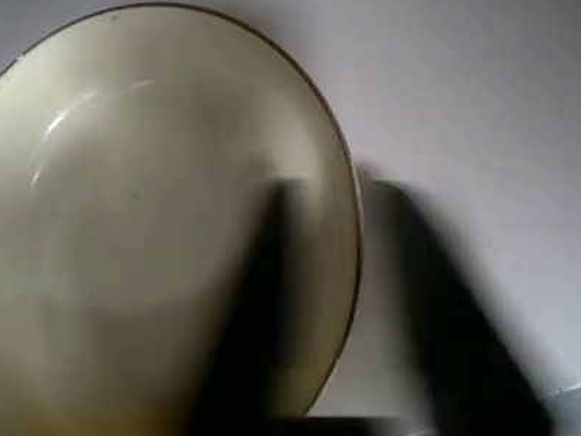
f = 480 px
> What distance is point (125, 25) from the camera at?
15.1 cm.
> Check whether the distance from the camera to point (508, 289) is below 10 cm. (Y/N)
N.
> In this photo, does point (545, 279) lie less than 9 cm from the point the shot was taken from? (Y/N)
N.
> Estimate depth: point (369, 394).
15.1 cm.
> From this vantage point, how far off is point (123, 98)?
16.3 cm.
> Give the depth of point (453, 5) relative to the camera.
15.6 cm.
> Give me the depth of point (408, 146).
15.6 cm.
